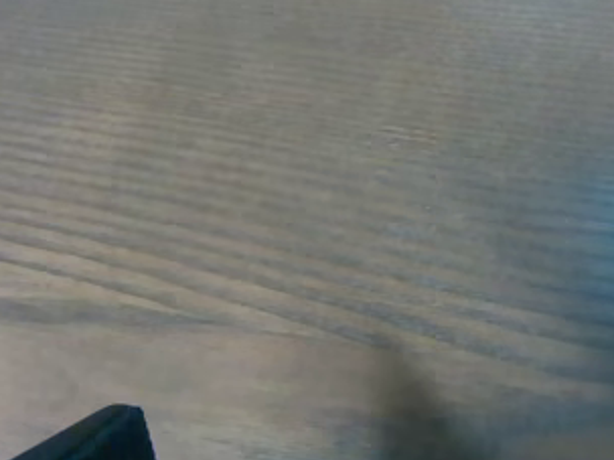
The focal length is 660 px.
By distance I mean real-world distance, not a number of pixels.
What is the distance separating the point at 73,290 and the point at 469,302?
5.10 inches

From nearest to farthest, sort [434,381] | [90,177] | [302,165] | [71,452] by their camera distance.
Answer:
1. [71,452]
2. [434,381]
3. [302,165]
4. [90,177]

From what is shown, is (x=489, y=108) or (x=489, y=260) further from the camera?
(x=489, y=108)

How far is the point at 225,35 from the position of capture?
0.279 m

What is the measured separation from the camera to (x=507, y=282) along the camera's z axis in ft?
0.644

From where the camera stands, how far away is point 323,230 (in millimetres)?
222

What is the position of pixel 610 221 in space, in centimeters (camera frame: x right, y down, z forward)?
(9.7, -0.2, 19.6)

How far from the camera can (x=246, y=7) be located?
0.935ft

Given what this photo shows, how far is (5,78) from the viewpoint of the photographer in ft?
0.971

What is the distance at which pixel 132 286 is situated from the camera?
23.0 cm

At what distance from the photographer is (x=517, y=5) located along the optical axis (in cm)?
25.1

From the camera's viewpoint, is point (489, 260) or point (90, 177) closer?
point (489, 260)

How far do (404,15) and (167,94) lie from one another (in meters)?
0.099

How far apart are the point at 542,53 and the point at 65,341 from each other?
0.192 meters

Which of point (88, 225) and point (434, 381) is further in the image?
point (88, 225)

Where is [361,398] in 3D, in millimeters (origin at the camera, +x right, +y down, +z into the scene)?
(16, 48, 192)

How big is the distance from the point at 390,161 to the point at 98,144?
0.112 meters

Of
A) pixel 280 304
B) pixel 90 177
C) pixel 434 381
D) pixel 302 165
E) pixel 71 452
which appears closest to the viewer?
pixel 71 452

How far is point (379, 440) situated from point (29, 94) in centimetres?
20.1

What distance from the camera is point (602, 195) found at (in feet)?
0.660

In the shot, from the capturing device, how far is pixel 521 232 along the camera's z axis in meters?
0.203

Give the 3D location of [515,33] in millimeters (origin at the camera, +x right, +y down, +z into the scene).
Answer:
(81, -77, 243)

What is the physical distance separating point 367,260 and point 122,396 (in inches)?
3.27
